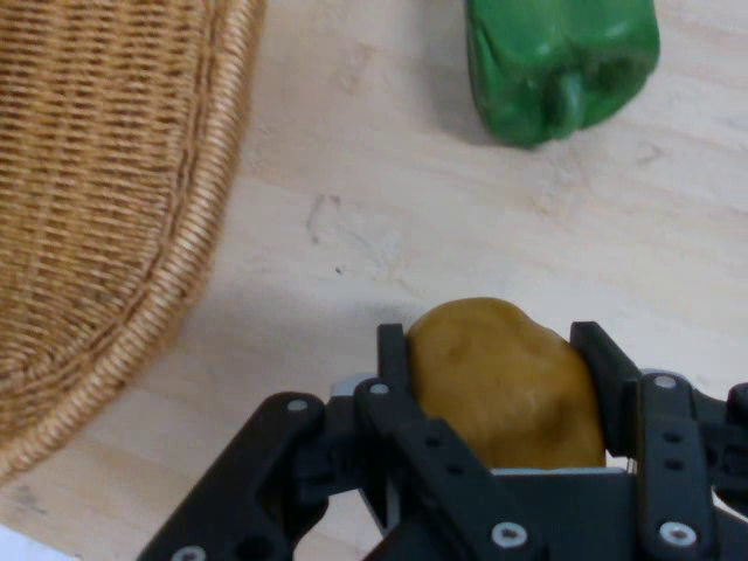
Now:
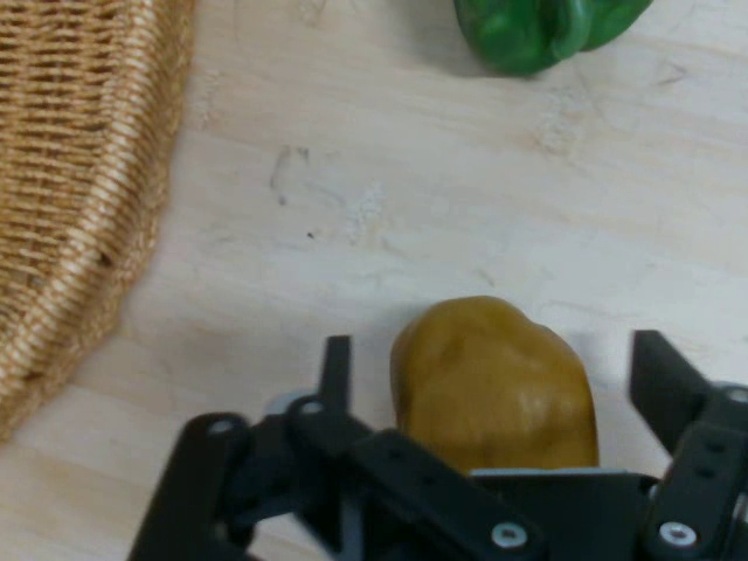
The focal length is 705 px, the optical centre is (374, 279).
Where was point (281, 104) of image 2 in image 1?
[319, 158]
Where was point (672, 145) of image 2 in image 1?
[646, 213]
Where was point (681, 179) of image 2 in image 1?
[652, 243]
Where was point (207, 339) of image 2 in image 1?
[247, 354]
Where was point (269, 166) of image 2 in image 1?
[306, 210]
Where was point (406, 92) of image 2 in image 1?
[425, 154]
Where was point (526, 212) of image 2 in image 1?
[521, 262]
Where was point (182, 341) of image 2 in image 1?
[226, 355]
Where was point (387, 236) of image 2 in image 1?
[403, 276]
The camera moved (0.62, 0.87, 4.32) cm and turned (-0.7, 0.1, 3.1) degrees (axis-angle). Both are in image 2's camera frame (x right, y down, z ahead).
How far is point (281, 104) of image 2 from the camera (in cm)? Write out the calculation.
In image 1: (319, 158)
Lens distortion: small
Corrected for the turn = (319, 158) rotated by (0.7, -0.1, -3.1) degrees = (311, 152)
Shift in y = 152 - 104 = 48 px
Pixels from centre = 152 - 279 = -127 px
Depth = (focal length · move down - pixels from centre · move ahead) / shift = (705 · 0.87 - (-127) · 4.32) / 48 = (613.35 - (-548.64)) / 48 = 1161.99 / 48 = 24.2 cm
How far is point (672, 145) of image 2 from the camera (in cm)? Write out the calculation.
In image 1: (646, 213)
Lens distortion: small
Corrected for the turn = (646, 213) rotated by (0.7, -0.1, -3.1) degrees = (641, 190)
Shift in y = 190 - 145 = 45 px
Pixels from centre = 190 - 279 = -89 px
Depth = (focal length · move down - pixels from centre · move ahead) / shift = (705 · 0.87 - (-89) · 4.32) / 45 = (613.35 - (-384.48)) / 45 = 997.83 / 45 = 22.2 cm
